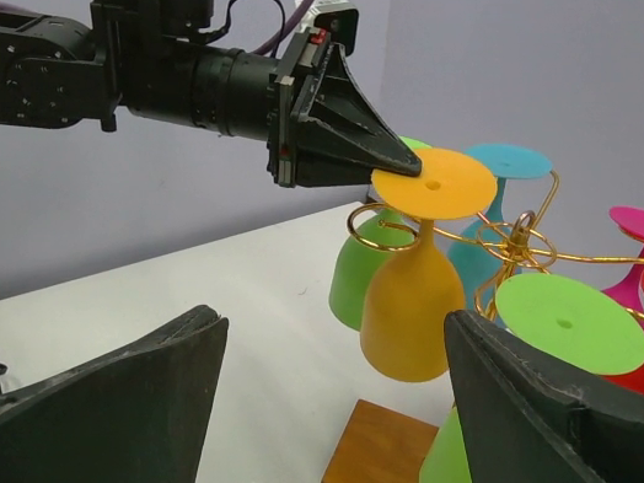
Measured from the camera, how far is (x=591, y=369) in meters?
0.21

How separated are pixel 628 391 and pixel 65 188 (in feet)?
2.62

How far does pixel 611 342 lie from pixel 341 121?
20.0 centimetres

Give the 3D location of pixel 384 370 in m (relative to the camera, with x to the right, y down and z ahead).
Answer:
(0.049, 0.101, 0.374)

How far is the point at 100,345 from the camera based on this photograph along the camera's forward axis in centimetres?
66.0

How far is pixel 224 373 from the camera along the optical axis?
0.63 metres

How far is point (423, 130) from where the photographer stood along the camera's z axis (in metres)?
0.91

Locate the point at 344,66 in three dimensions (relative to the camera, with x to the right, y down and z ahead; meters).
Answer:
(0.016, -0.120, 0.334)

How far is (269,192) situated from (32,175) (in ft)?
1.31

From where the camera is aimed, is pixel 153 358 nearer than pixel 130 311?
Yes

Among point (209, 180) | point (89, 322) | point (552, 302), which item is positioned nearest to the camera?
point (552, 302)

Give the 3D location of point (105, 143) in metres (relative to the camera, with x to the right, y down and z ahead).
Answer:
(-0.324, -0.147, 0.737)

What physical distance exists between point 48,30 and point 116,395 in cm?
30.3

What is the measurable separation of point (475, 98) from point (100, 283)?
26.51 inches

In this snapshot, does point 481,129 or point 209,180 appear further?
point 209,180

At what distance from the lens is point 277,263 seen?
0.85 m

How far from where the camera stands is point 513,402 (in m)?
0.09

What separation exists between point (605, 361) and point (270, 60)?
0.861 ft

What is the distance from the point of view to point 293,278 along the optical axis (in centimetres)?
81.6

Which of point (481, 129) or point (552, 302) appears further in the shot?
point (481, 129)

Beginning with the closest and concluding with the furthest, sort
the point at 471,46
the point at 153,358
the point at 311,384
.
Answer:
the point at 153,358 < the point at 311,384 < the point at 471,46

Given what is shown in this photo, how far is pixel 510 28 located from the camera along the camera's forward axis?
70.2cm

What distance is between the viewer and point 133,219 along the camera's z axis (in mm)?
824
